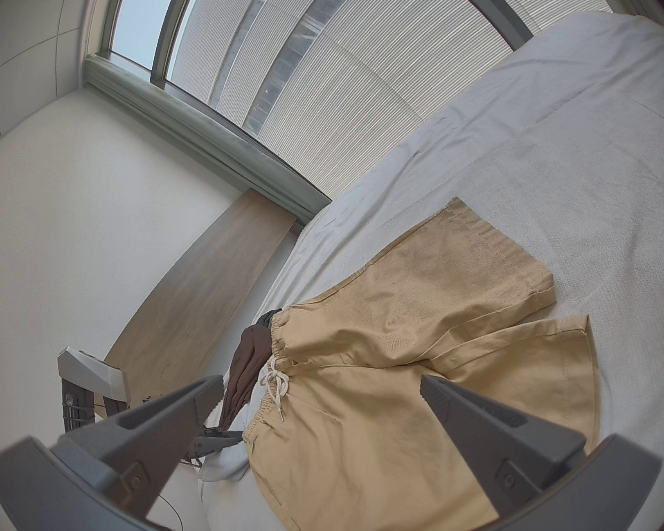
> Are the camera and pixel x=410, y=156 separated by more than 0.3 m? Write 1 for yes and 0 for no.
1
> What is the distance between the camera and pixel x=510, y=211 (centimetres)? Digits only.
21.4
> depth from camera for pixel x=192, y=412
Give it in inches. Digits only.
2.3
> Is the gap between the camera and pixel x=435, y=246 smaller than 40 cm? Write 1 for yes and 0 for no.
1
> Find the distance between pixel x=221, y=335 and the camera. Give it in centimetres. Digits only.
87.5
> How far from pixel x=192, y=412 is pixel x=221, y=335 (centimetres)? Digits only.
97.3
